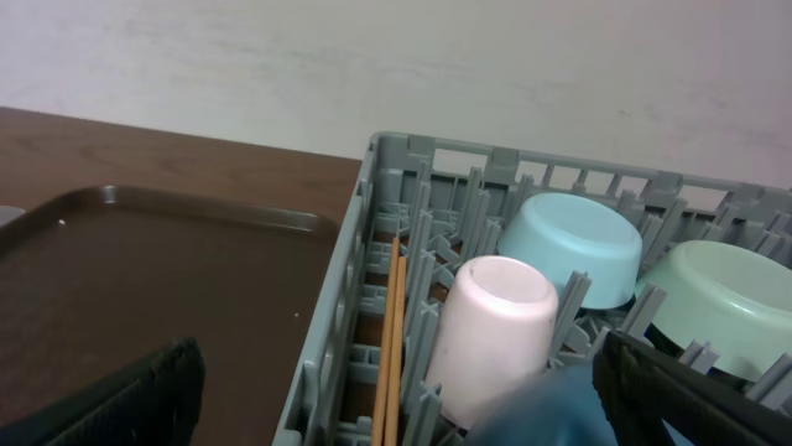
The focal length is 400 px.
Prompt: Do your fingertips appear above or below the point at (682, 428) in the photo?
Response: In the photo, the fingertips are above the point at (682, 428).

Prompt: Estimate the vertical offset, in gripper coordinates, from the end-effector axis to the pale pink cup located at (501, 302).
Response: The TCP, moving up or down in the gripper frame to center on the pale pink cup located at (501, 302), needs to go 5.3 cm down.

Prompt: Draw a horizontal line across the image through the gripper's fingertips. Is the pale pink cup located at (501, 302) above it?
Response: Yes.

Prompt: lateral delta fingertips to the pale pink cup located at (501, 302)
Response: The side-to-side move that centers the gripper on the pale pink cup located at (501, 302) is 5.6 cm to the right.

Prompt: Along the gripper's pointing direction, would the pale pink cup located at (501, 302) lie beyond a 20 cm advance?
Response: no

